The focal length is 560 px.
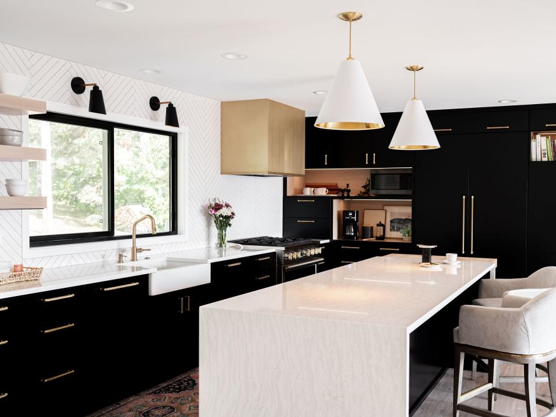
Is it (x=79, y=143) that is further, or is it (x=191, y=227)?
(x=191, y=227)

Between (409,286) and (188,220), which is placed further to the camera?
(188,220)

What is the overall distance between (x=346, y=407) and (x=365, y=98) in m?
1.53

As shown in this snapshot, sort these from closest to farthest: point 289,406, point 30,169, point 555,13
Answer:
point 289,406
point 555,13
point 30,169

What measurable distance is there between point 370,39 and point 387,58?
520 millimetres

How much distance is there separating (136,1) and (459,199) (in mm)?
4450

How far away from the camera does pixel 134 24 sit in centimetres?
332

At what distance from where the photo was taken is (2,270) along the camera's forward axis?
339 cm

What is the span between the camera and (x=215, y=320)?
2666 millimetres

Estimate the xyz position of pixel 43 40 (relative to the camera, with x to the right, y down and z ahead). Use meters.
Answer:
(-1.52, -1.09, 3.64)

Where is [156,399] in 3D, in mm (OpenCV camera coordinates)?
(-859, 1351, 3951)

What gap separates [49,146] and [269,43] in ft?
5.95

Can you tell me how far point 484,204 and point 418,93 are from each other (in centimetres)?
163

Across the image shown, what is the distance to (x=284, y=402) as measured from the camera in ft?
8.32

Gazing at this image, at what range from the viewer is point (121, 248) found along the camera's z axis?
15.3 feet

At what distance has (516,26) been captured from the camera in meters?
3.25

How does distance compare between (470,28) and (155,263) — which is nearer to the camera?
(470,28)

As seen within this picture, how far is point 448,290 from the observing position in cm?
315

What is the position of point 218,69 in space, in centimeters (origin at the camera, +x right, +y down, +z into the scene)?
(-48, -111, 446)

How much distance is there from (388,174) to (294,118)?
135 centimetres

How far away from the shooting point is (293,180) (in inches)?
292

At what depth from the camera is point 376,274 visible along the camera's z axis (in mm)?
3769

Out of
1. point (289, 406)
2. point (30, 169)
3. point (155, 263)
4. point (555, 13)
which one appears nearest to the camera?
point (289, 406)
